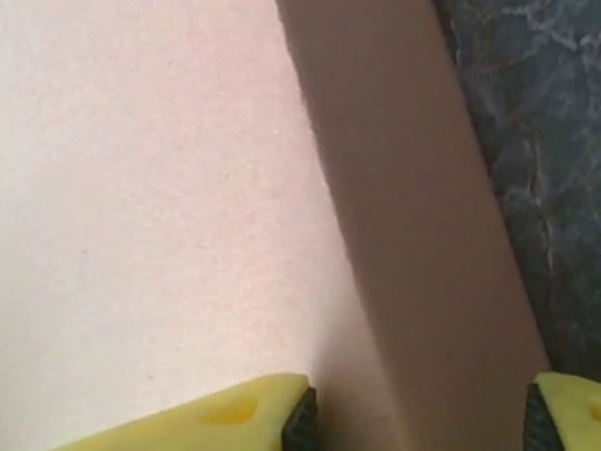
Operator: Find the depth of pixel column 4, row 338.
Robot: The camera is 17.3 centimetres from pixel column 4, row 338.
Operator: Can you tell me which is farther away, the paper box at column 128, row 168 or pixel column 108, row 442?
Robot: The paper box at column 128, row 168.
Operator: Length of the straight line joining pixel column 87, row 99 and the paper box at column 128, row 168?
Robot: roughly 1.6 centimetres
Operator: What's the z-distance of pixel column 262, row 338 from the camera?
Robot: The camera is 10.7 centimetres from pixel column 262, row 338.
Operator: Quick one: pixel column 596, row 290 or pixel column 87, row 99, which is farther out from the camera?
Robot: That would be pixel column 87, row 99.
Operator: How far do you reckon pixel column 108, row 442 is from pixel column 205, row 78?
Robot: The distance is about 4.9 centimetres.
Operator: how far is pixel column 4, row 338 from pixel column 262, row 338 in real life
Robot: It's about 8.7 centimetres.
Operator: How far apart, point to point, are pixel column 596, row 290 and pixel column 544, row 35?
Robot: roughly 3.6 centimetres
